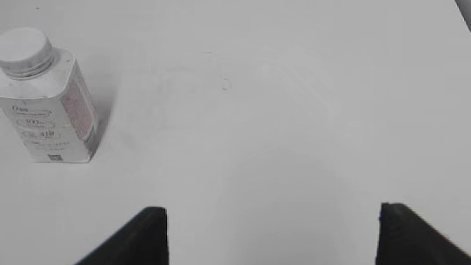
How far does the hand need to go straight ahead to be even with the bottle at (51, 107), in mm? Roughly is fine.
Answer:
229 millimeters
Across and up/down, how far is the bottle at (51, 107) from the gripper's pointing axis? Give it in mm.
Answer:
left: 174 millimeters; down: 39 millimeters
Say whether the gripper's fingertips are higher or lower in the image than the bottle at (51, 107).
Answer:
lower
